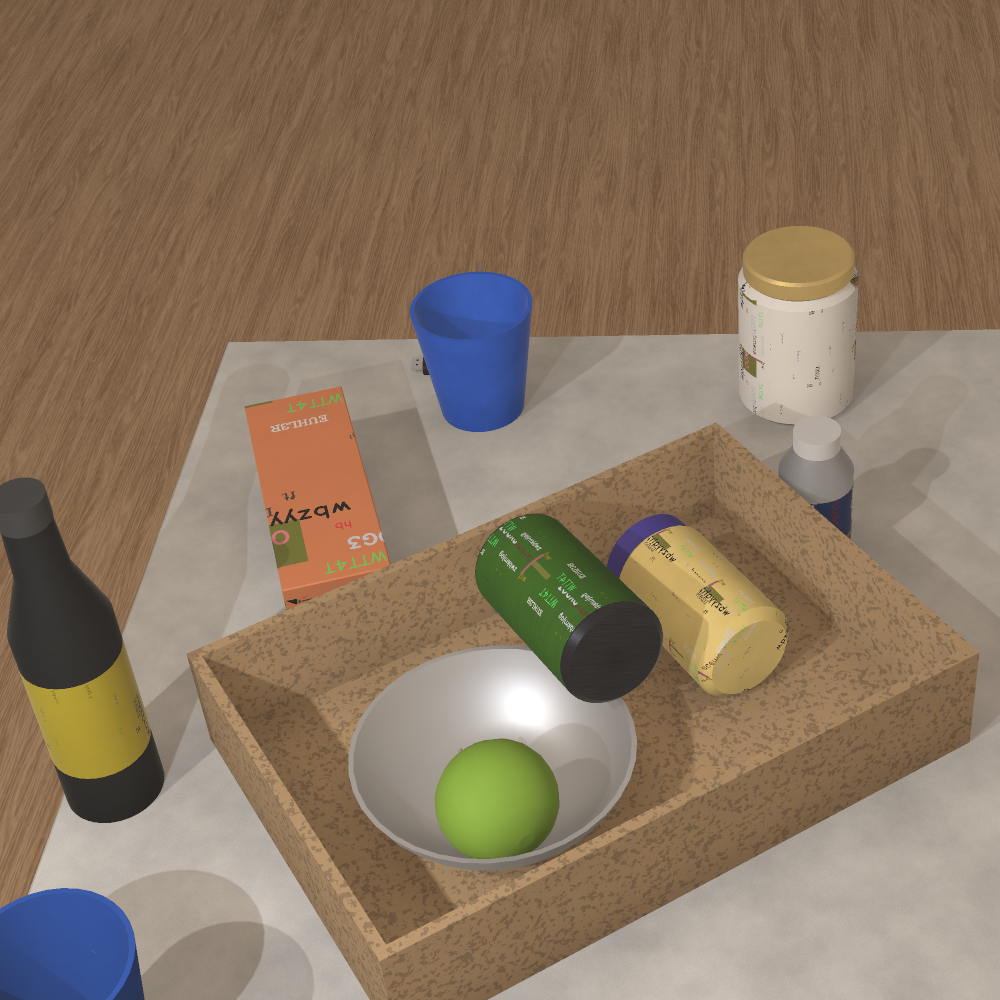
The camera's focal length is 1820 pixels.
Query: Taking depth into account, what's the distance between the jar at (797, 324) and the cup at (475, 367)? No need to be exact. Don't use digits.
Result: twenty-three centimetres
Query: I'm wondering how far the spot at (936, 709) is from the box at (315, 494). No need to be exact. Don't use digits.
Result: forty-two centimetres
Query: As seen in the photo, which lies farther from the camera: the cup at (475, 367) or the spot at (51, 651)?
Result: the cup at (475, 367)
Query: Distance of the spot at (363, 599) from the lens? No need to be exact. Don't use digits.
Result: one hundred twelve centimetres
